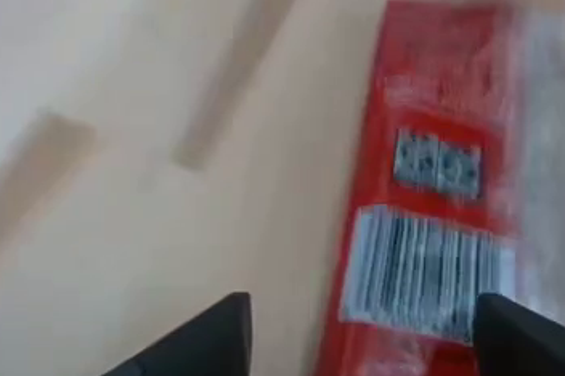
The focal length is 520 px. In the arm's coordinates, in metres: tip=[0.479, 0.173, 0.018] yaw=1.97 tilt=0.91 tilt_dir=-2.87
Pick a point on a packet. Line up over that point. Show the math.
Packet: at (438, 275)
Where the gripper would land: (364, 321)
Error right in the image ~ 0.017 m
Error up in the image ~ 0.012 m
Image right, in the arm's axes = (cos(yaw), sin(yaw)) = (cos(1.97), sin(1.97)) = (-0.389, 0.921)
Image up, in the arm's axes = (-sin(yaw), cos(yaw)) = (-0.921, -0.389)
Move = error right * image right + error up * image up = 0.017 * (-0.389, 0.921) + 0.012 * (-0.921, -0.389) = (-0.018, 0.011) m
Goal = tip + move = (0.479, 0.173) + (-0.018, 0.011) = (0.461, 0.184) m
Distance to move = sqrt((-0.018)**2 + 0.011**2) = 0.021 m
Already lined up (within 0.02 m)? 0.021 >= 0.02, so no
